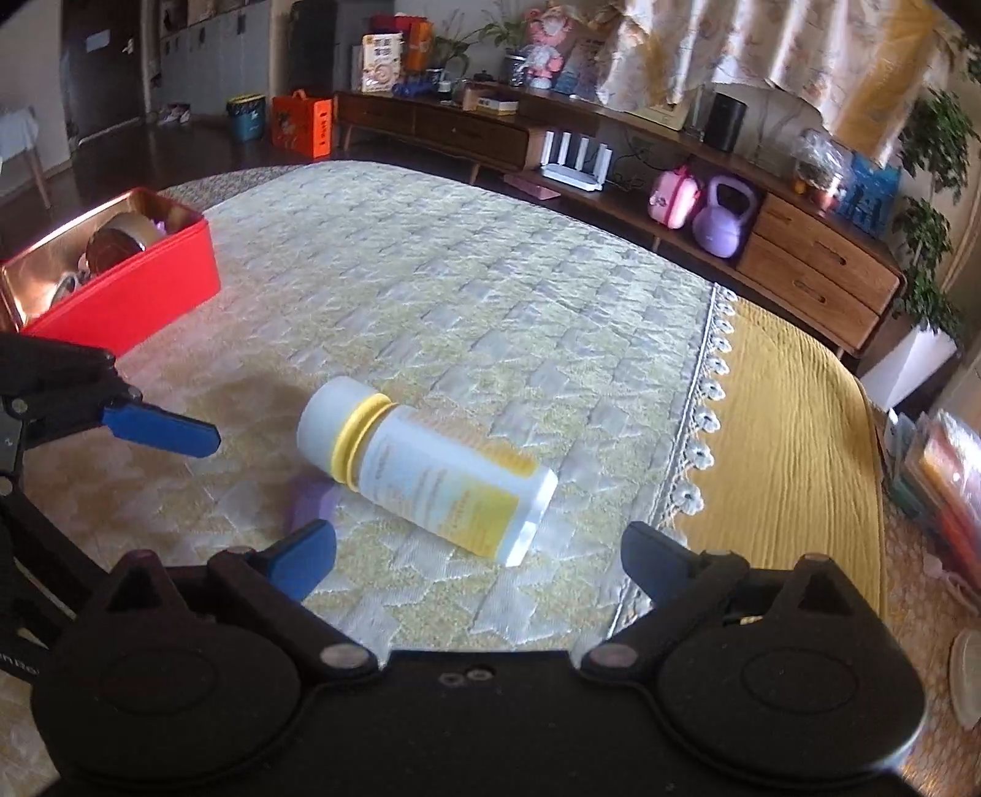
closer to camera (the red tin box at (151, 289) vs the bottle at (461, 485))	The bottle
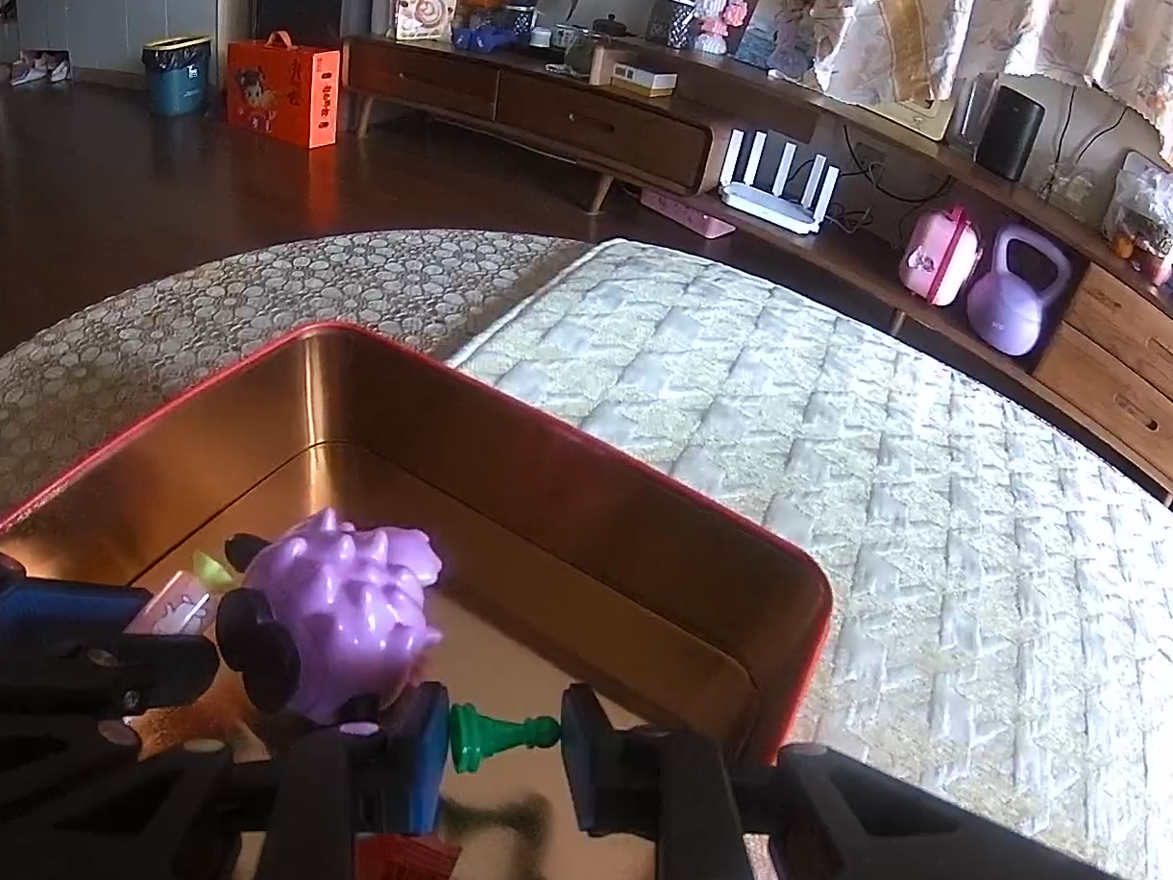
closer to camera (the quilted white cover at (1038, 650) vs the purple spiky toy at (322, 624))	The purple spiky toy
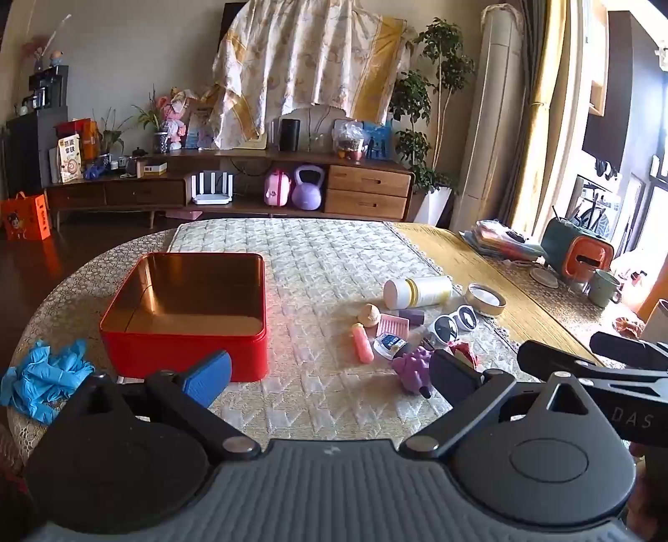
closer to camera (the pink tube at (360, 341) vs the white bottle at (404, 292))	The pink tube
